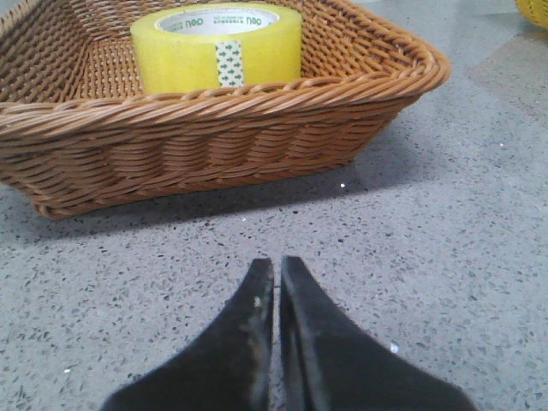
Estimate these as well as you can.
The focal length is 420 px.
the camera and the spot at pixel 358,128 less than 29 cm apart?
Yes
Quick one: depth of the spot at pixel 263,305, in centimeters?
8.5 cm
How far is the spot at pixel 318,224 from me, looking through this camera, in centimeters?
21.0 cm
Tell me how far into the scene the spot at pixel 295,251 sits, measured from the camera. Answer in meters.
0.195 m
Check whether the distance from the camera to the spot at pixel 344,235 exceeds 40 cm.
No
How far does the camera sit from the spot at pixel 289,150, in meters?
0.211 m
